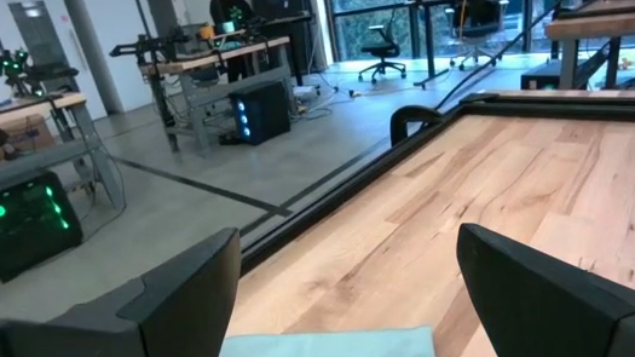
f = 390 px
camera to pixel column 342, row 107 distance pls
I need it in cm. 426.3 cm
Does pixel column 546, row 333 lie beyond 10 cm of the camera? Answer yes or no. no
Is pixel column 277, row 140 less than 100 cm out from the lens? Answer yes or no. no
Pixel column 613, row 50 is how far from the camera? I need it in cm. 210.5 cm
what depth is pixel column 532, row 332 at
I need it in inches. 3.0 in
